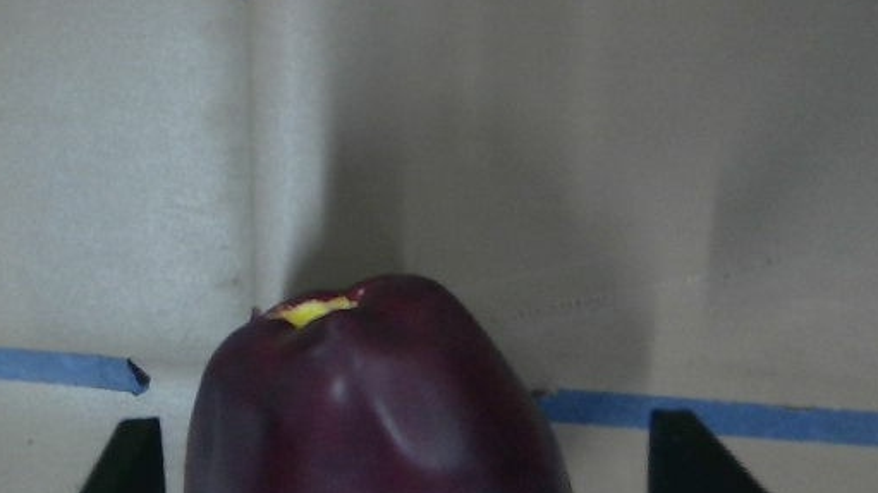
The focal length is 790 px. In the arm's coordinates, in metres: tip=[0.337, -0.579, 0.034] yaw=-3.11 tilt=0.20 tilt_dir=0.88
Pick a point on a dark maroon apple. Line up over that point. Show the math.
Dark maroon apple: pixel (363, 426)
Going straight down, the gripper lands at: (402, 437)
Error right in the picture ≈ -0.006 m
Error up in the picture ≈ 0.013 m
Picture right, in the arm's axes = (cos(yaw), sin(yaw)) = (cos(-3.11), sin(-3.11)) = (-1.000, -0.032)
Picture up, in the arm's axes = (-sin(yaw), cos(yaw)) = (0.032, -1.000)
Move = error right * picture right + error up * picture up = -0.006 * (-1.000, -0.032) + 0.013 * (0.032, -1.000) = (0.006, -0.013) m
New position = tip + move = (0.337, -0.579) + (0.006, -0.013) = (0.343, -0.592) m
Length of the move = sqrt(0.006^2 + (-0.013)^2) = 0.014 m
Lined up before moving (within 0.02 m)? 0.014 < 0.02, so yes
